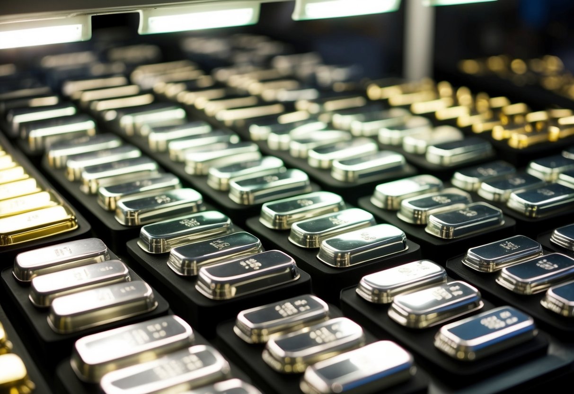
Physically, the shiny metal ingot at column 128, row 345 is about 0.080 m in length.
The shiny metal ingot at column 128, row 345 is at a depth of 0.647 m.
